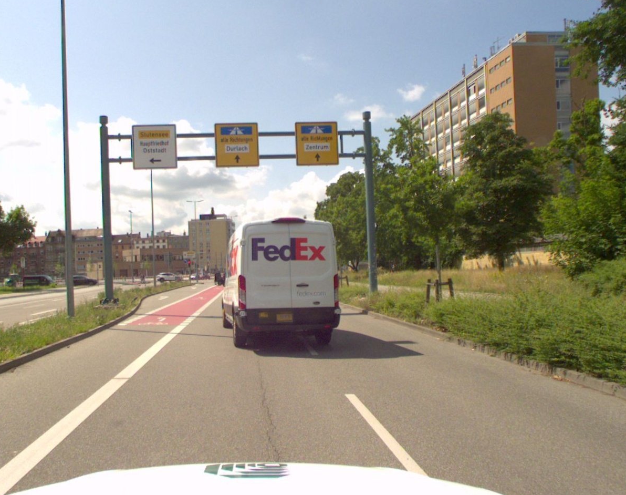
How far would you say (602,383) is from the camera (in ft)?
21.9

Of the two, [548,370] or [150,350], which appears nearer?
[548,370]

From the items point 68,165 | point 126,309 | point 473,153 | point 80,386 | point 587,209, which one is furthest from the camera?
point 473,153

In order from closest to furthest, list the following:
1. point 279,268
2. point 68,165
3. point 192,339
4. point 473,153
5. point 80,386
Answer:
point 80,386, point 279,268, point 192,339, point 68,165, point 473,153

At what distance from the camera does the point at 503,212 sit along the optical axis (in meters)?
35.1

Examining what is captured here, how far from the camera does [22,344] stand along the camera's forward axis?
28.3 feet

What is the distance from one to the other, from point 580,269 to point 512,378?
1628 cm

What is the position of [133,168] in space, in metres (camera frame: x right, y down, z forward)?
(-7.11, -3.02, 19.15)

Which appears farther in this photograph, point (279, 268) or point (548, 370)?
point (279, 268)

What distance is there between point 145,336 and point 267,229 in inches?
182

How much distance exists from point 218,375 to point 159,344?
12.1 ft

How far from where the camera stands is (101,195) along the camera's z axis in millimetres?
19235

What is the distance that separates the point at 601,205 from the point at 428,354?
52.6 ft

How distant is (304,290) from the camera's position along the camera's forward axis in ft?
31.1

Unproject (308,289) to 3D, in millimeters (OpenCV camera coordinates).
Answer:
(-168, 777, 9532)

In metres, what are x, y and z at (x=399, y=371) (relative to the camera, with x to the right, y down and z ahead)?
(1.22, 1.85, 7.87)

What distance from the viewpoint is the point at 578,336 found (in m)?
6.98

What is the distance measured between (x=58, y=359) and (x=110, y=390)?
9.43 feet

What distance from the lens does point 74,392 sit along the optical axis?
20.0 feet

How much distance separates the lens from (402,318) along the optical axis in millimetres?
15315

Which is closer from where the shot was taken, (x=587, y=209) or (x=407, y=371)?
(x=407, y=371)

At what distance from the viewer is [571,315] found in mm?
7698

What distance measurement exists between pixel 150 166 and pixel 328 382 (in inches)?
594
